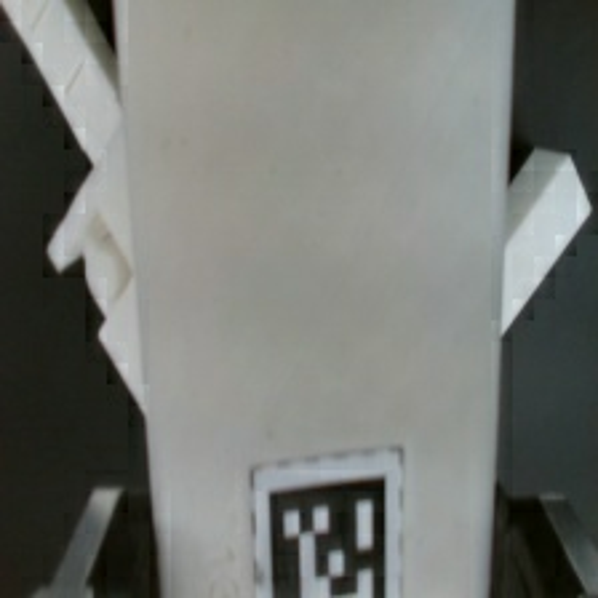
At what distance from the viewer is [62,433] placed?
23.7 cm

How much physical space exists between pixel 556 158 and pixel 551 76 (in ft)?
0.11

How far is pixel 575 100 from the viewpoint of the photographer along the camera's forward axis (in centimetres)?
22.4

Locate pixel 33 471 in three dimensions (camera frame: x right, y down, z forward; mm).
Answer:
(-153, 56, 239)

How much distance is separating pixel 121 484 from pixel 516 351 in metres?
0.23

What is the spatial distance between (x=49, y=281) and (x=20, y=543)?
0.304 ft

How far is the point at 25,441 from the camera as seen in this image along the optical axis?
236 mm

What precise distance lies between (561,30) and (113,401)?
26.5 cm

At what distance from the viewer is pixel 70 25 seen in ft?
0.60

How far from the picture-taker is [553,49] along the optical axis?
0.724 feet

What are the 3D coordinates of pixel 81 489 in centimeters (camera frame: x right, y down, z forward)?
(-12.7, 6.3, 24.2)

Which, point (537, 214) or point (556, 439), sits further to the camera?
point (556, 439)

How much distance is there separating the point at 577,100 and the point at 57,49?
25.6cm

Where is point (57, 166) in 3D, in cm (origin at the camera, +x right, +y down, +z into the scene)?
(-12.6, -3.7, 21.7)

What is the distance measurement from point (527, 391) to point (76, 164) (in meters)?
0.26

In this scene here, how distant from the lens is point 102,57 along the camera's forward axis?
0.19 meters

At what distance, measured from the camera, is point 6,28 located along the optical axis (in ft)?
0.67

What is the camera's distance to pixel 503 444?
250 millimetres

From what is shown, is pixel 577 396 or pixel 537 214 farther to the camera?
pixel 577 396

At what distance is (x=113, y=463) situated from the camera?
241 mm
